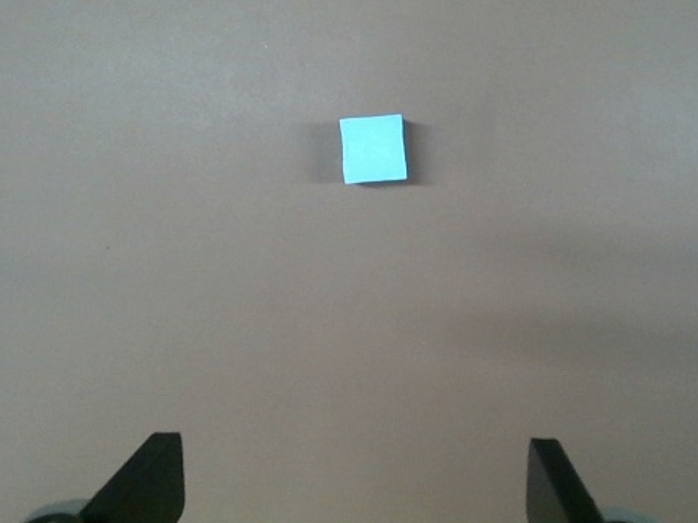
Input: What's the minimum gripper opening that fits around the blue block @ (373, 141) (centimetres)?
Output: About 5.6 cm.
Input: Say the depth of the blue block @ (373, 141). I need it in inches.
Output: Approximately 21.3 in.
